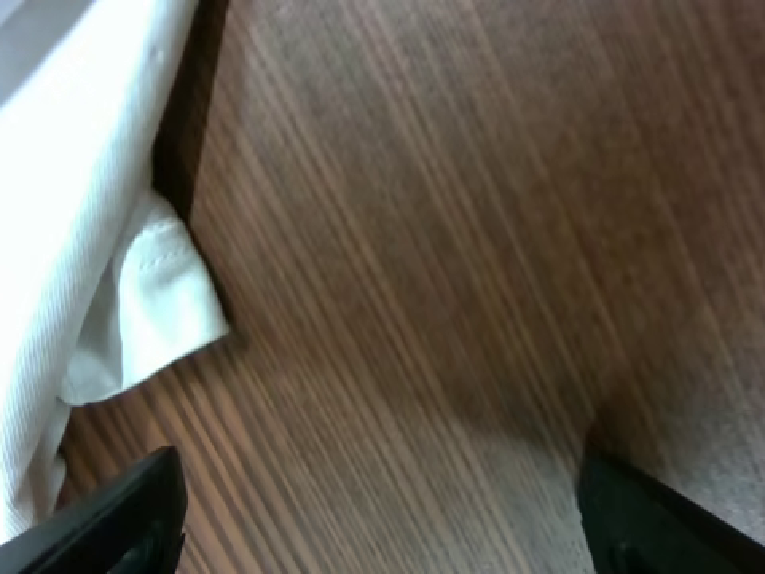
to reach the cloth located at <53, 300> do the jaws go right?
Nope

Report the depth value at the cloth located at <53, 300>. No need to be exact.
Looks like 4 in.

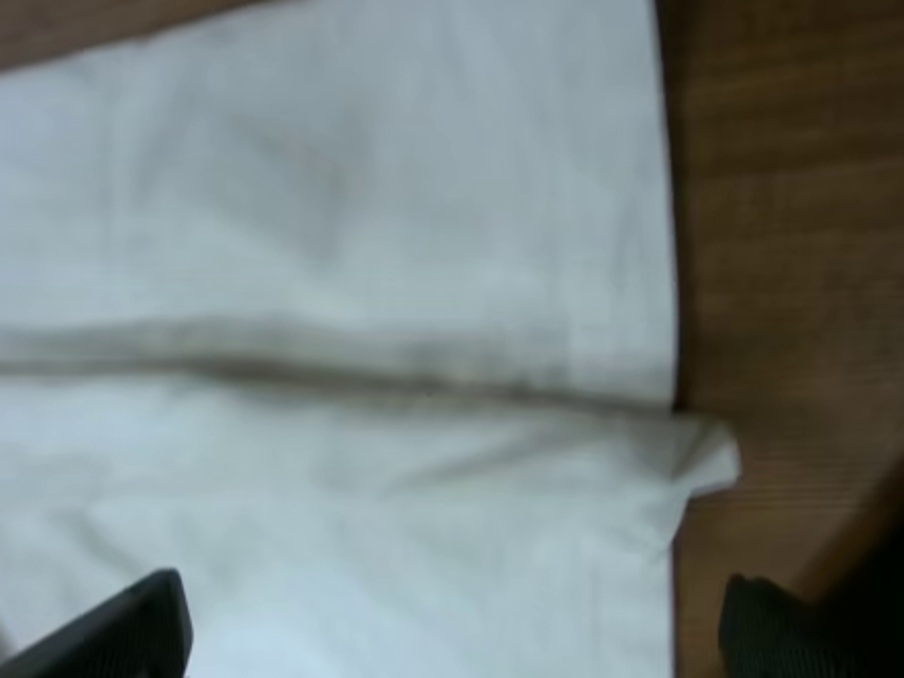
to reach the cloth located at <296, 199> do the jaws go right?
Nope

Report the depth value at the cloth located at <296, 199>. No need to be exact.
Looks like 7 in.

